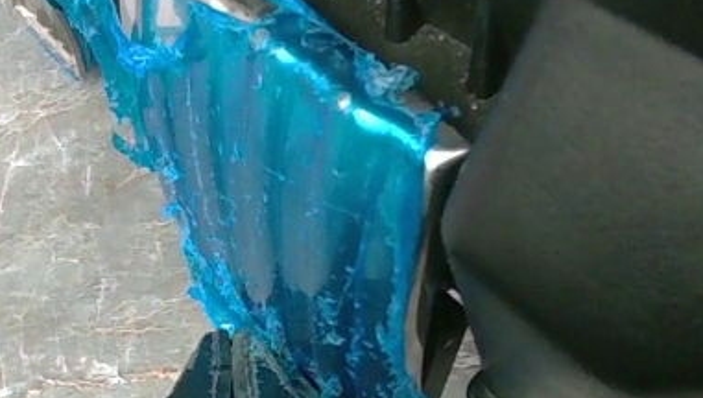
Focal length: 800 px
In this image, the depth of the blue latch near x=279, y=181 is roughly 95mm.
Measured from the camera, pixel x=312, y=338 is 111mm away.
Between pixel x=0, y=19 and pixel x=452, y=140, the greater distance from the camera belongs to pixel x=0, y=19.
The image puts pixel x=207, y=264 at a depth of 131mm.
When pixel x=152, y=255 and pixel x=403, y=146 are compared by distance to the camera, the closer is pixel x=403, y=146.
